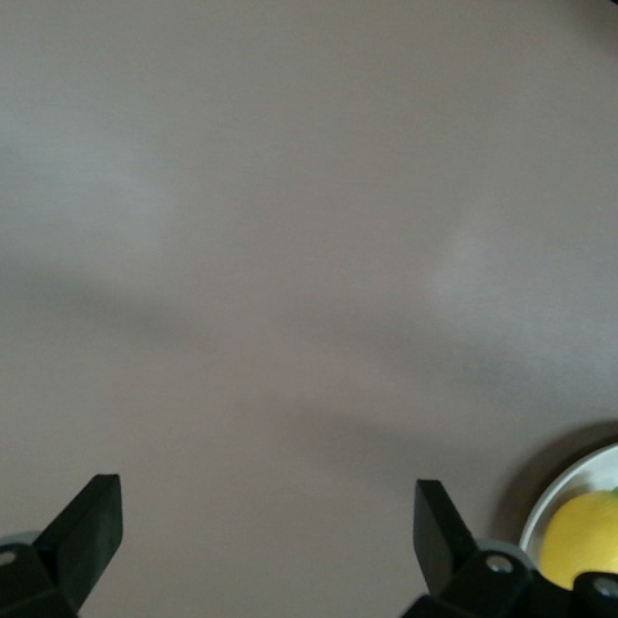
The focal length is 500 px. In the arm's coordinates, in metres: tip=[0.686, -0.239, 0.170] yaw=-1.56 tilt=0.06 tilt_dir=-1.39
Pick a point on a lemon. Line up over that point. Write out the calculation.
Lemon: at (598, 533)
Spot straight below the gripper: (269, 386)
Offset right in the picture ~ 0.211 m
Offset up in the picture ~ -0.096 m
Picture right, in the arm's axes = (cos(yaw), sin(yaw)) = (cos(-1.56), sin(-1.56)) = (0.011, -1.000)
Picture up, in the arm's axes = (-sin(yaw), cos(yaw)) = (1.000, 0.011)
Move = offset right * picture right + offset up * picture up = 0.211 * (0.011, -1.000) + (-0.096) * (1.000, 0.011) = (-0.094, -0.212) m
Goal = tip + move = (0.686, -0.239) + (-0.094, -0.212) = (0.592, -0.451) m
Distance to move = sqrt((-0.094)**2 + (-0.212)**2) = 0.232 m
Already lined up (within 0.02 m)? 0.232 >= 0.02, so no
